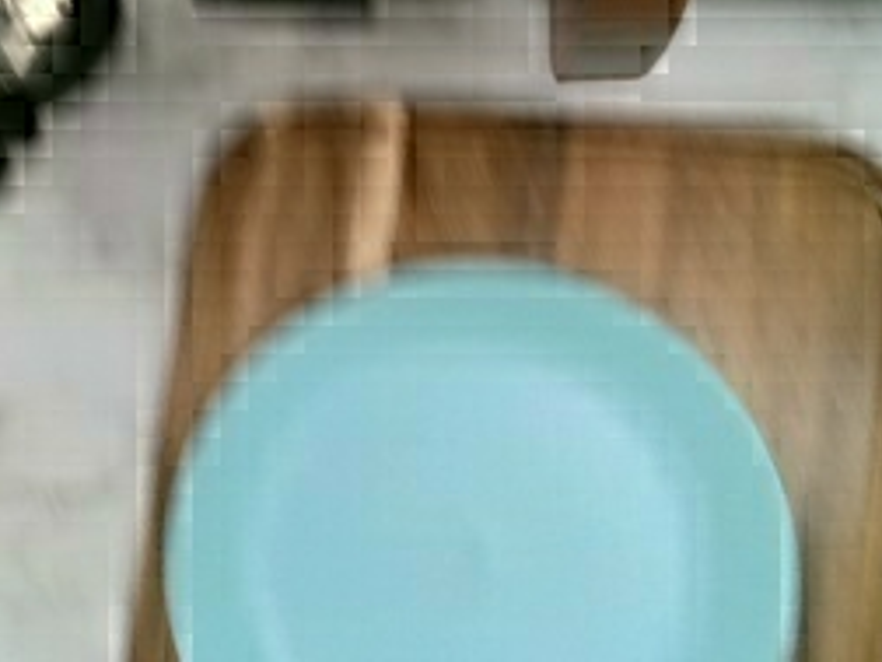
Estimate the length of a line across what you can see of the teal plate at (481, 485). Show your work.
Physical span: about 23.7 cm
Edge pixels: (187, 460), (771, 460)
Span in pixels = 771 - 187 = 584 px
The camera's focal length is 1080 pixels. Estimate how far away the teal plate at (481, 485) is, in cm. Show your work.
Depth = focal length * physical span / span in pixels = 1080 * 23.7 / 584 = 43.8 cm
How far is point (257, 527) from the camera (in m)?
0.459
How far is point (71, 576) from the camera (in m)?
0.490
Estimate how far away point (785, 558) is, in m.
0.423
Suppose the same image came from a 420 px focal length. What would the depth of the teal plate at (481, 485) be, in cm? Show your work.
Depth = focal length * physical span / span in pixels = 420 * 23.7 / 584 = 17.0 cm
